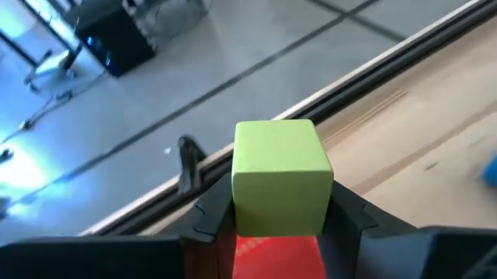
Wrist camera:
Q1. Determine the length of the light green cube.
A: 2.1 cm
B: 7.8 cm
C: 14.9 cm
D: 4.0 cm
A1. D

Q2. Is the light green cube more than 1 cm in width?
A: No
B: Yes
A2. B

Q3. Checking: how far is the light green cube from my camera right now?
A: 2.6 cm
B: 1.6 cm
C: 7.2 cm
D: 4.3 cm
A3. C

